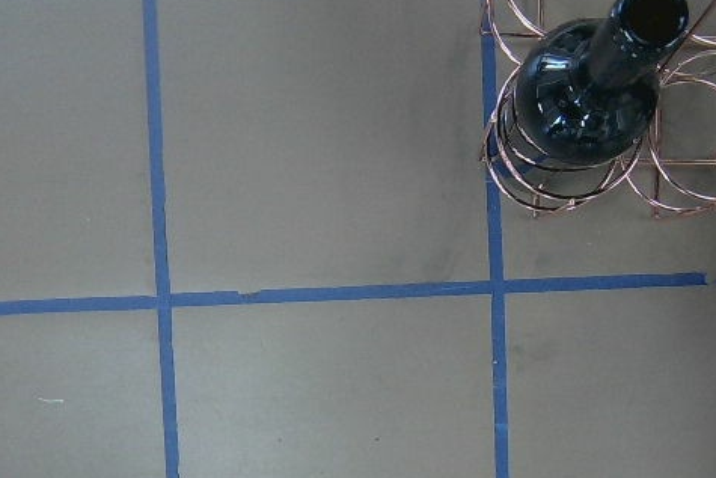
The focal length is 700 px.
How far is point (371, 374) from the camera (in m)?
0.514
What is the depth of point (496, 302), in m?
0.512
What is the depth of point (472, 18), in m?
0.500
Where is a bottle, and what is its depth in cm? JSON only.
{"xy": [585, 92], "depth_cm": 32.0}
